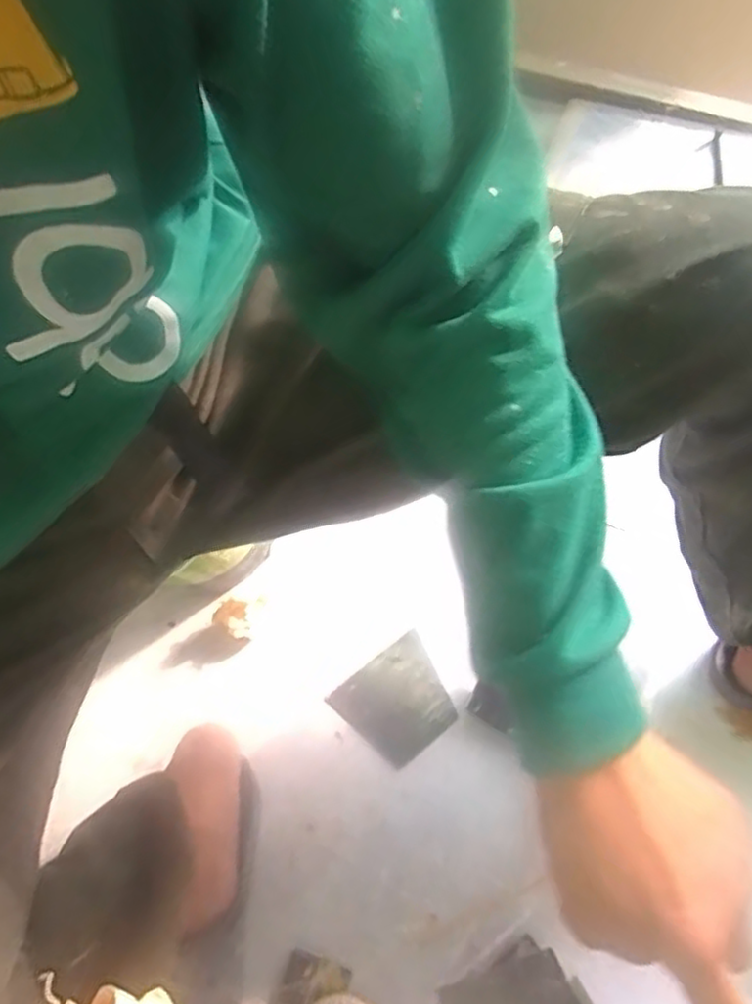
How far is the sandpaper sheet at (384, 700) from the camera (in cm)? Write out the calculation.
Endpoints: (331, 709), (420, 637)
True size ≈ 11.2 cm
Size in the image = √((420 − 331)² + (709 − 637)²) = 114 px
Focal length ≈ 690 px
Depth = focal length × true size / size in the image = 690 × 11.2 / 114 = 67.8 cm
